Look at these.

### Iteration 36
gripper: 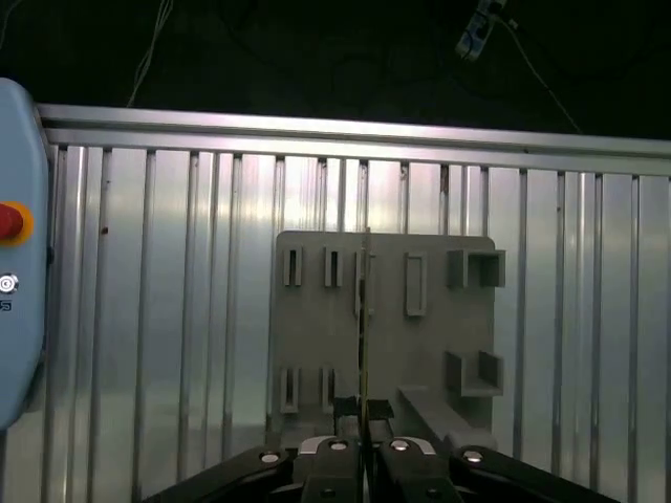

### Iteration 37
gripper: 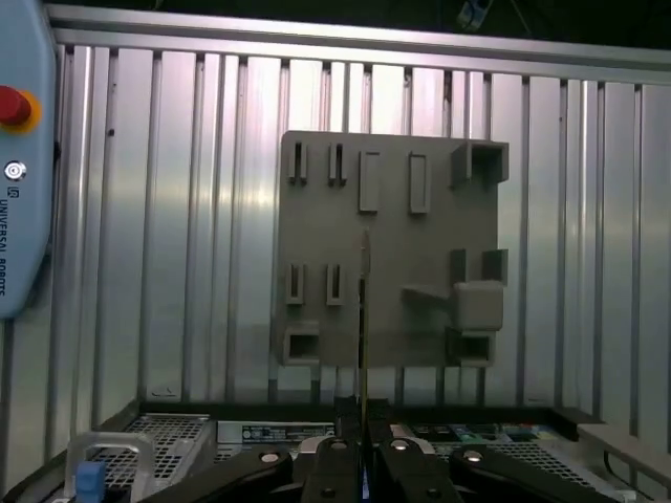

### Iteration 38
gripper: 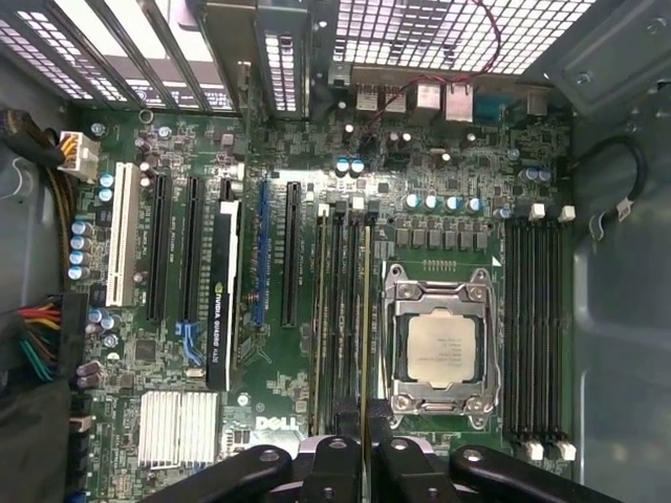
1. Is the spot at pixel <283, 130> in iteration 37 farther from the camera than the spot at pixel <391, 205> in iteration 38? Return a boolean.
True
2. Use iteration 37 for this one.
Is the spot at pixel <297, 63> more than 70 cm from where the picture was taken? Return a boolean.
False
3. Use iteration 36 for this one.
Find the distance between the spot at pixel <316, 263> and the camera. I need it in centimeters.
Approximately 38.3 cm.
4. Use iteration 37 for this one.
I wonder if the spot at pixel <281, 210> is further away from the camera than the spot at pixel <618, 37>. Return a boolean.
False
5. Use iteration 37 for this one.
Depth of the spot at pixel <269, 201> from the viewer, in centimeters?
Approximately 38.9 cm.
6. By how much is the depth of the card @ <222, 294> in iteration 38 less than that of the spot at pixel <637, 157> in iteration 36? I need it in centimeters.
22.6 cm.
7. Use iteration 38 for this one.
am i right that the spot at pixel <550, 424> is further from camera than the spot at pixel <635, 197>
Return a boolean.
True
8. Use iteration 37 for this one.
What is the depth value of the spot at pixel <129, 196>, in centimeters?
Approximately 38.1 cm.
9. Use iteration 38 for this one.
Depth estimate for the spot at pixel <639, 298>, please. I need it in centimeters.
Approximately 22.5 cm.
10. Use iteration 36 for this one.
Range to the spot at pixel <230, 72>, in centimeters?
Approximately 119.9 cm.
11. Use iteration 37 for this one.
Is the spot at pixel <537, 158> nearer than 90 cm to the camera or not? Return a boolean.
True
